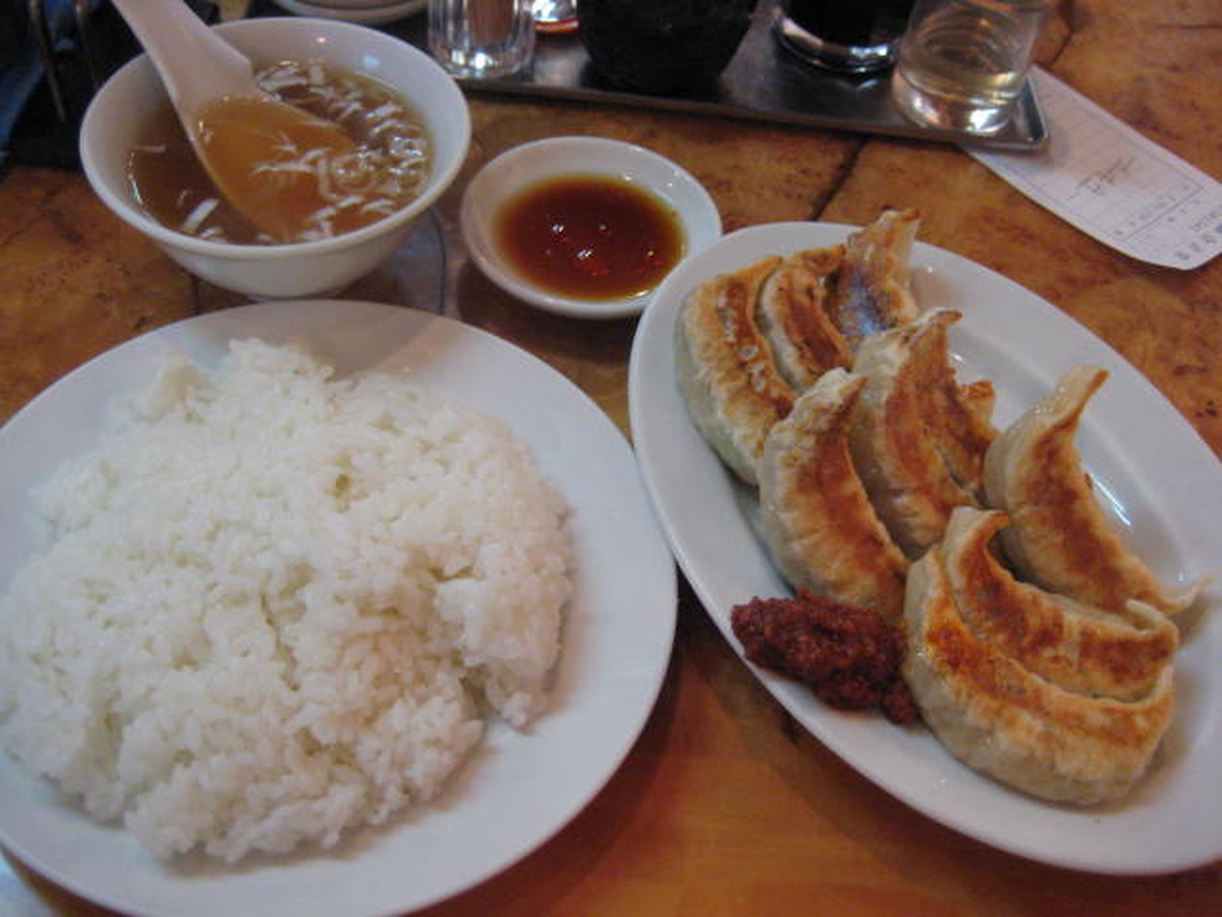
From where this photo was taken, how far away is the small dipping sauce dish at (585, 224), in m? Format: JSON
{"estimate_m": 0.537}
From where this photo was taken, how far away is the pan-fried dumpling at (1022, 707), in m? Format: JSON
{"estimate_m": 0.375}
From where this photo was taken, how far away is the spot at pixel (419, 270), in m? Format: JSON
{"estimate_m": 0.525}
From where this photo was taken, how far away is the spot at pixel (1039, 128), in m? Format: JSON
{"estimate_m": 0.614}
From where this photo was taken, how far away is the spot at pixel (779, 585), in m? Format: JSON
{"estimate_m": 0.415}
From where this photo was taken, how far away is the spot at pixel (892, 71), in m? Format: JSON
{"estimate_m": 0.627}
